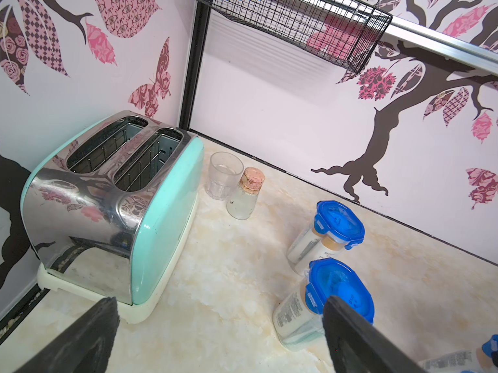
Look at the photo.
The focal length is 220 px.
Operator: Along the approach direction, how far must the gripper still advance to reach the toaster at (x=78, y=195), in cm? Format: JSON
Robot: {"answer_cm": 15.0}
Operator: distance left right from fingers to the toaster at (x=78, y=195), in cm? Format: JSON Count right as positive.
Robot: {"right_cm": -15.4}
